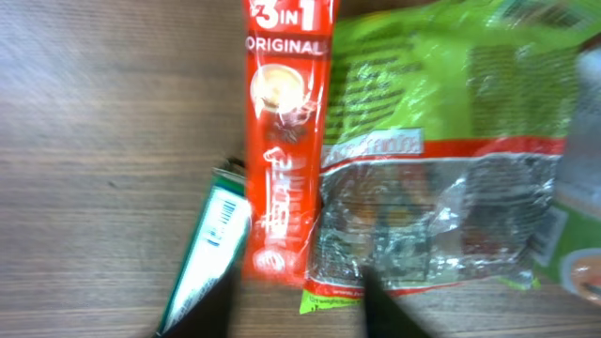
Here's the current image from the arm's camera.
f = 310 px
- Which is farther from the spot the photo was taken from, the point at x=533, y=268 or the point at x=509, y=25?
= point at x=533, y=268
- Say the depth of the point at x=81, y=212. Use inches. Just the number.
= 6.4
- I want the one farther from the camera, the point at x=537, y=196 or the point at x=186, y=228.
= point at x=186, y=228
- Estimate how far from the lens the point at x=116, y=273 is. Use inches. Just the number.
= 6.9
- distance from the point at x=537, y=196 to the point at x=509, y=25? Use inches. Just the number.
= 3.1
- Depth to the point at x=191, y=178, please. Use inches. Just the number.
= 6.5
- How far from the point at x=191, y=178 is the point at x=81, y=212? Use inches. Just the number.
= 2.4
- The point at x=186, y=228 is how far from the point at x=116, y=273? Use inches. Just the number.
= 1.9
